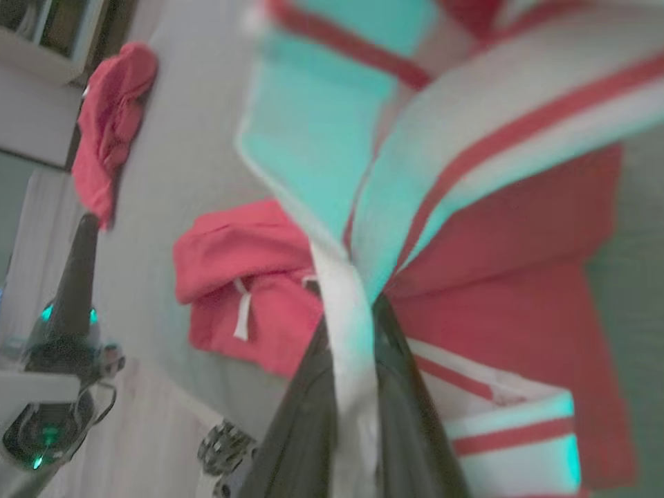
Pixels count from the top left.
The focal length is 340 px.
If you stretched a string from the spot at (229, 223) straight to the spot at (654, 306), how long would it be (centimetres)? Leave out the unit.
23.4
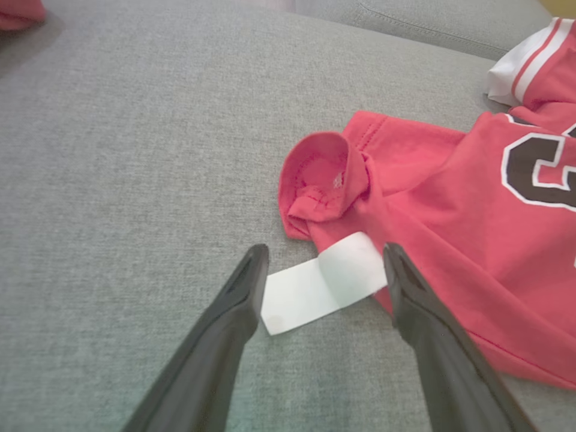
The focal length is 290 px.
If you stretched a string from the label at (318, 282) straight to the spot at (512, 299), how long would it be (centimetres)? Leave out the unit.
8.4
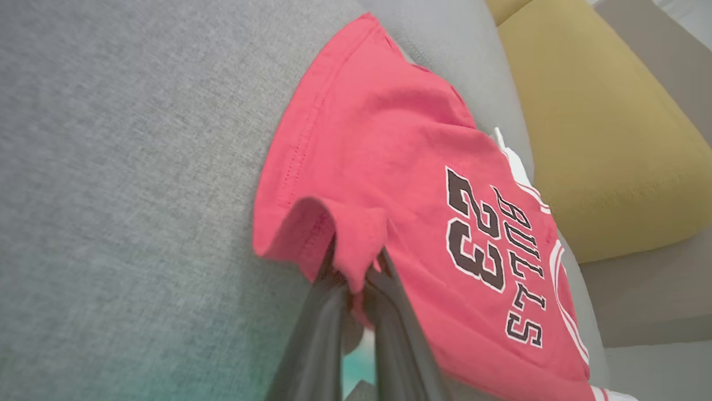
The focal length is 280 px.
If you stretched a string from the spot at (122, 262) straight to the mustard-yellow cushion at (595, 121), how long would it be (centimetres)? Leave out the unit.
99.5
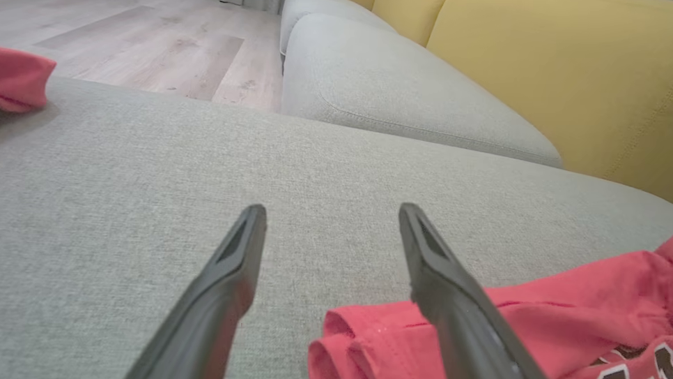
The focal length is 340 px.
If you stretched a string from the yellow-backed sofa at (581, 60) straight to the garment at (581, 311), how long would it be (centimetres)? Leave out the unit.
81.2
